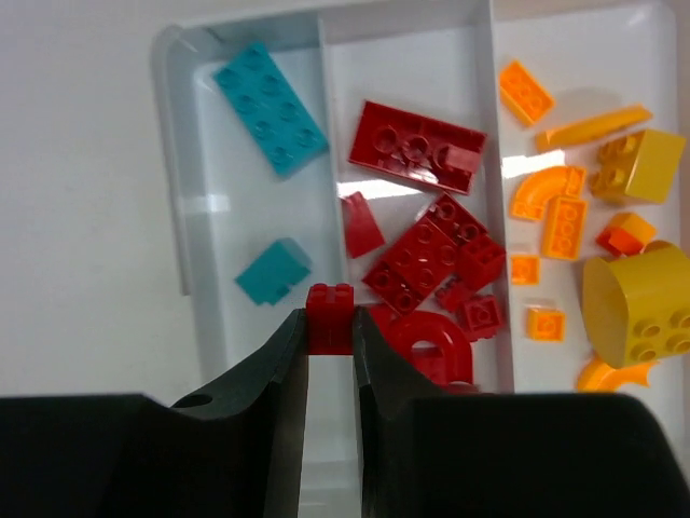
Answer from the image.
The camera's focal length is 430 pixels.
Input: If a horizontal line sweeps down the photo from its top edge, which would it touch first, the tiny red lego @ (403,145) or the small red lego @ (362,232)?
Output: the tiny red lego
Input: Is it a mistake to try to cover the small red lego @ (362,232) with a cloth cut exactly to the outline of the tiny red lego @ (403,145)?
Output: no
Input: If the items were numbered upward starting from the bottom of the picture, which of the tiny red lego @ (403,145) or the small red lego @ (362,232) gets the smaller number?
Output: the small red lego
